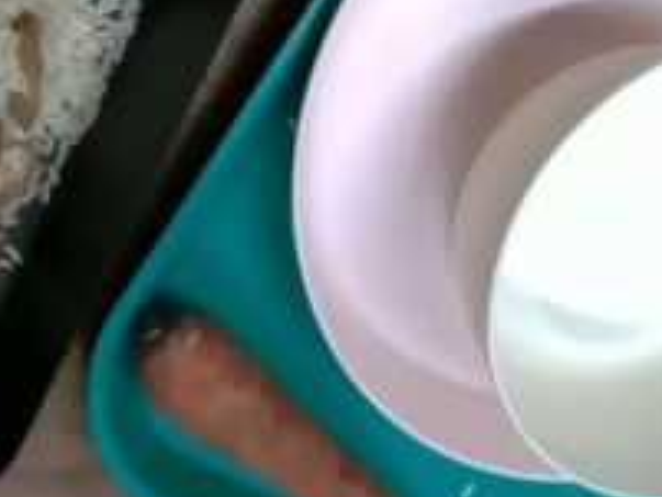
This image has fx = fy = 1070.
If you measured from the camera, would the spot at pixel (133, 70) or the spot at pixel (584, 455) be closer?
The spot at pixel (133, 70)
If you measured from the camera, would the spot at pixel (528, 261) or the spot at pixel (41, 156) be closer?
The spot at pixel (41, 156)
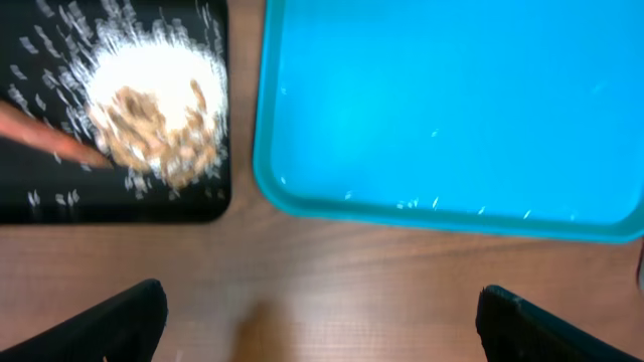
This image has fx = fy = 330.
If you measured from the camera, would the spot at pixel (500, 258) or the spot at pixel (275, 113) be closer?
The spot at pixel (275, 113)
